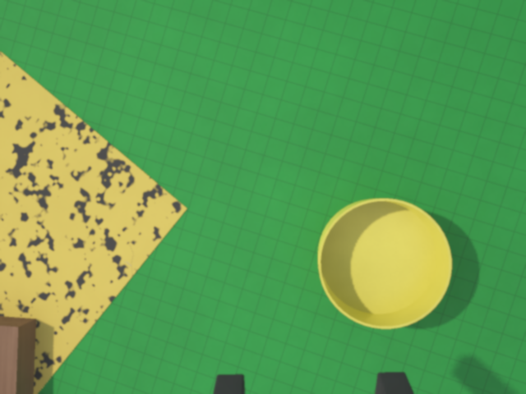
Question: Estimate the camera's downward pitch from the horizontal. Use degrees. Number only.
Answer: 84

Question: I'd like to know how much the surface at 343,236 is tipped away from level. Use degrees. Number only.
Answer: 0

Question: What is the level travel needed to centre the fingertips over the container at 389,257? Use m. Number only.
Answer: 0.04

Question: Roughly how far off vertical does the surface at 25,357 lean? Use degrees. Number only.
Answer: 0

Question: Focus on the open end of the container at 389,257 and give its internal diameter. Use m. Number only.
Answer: 0.06

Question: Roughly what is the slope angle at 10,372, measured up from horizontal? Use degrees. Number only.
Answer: 0

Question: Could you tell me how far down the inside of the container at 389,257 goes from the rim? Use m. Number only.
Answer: 0.02

